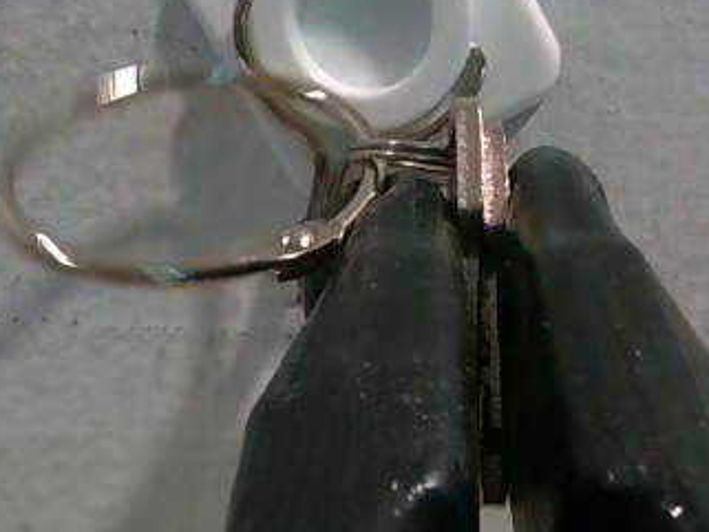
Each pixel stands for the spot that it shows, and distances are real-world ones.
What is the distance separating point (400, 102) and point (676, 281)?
0.05 meters

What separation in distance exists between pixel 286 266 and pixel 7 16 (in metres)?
0.05

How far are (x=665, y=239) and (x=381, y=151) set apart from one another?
40 millimetres

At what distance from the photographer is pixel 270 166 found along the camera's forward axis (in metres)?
0.12

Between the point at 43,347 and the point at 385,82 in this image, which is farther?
the point at 43,347

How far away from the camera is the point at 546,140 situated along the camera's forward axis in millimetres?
116

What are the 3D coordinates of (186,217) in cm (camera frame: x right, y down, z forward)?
(-2.4, -0.7, 13.0)

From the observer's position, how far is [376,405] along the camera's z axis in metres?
0.06

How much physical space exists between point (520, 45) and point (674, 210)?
3.1cm

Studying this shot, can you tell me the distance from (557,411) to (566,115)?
0.06 meters

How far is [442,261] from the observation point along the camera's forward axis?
3.40 inches

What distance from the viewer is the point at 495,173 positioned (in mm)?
109

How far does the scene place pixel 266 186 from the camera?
0.12m

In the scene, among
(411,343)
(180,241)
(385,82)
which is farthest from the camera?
(180,241)

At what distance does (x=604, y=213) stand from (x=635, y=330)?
1.29 inches

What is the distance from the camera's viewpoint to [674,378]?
2.57 inches

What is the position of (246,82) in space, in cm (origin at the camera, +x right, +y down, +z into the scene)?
(-1.4, -2.4, 11.6)

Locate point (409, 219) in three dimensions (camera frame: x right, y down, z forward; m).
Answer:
(0.006, -0.005, 0.100)

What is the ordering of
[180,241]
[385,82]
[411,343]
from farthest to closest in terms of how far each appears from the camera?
[180,241]
[385,82]
[411,343]

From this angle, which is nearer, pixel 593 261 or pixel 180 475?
pixel 593 261

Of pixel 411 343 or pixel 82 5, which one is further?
pixel 82 5

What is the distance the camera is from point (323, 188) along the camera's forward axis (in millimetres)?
122

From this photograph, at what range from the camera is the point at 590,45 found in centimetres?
11.2
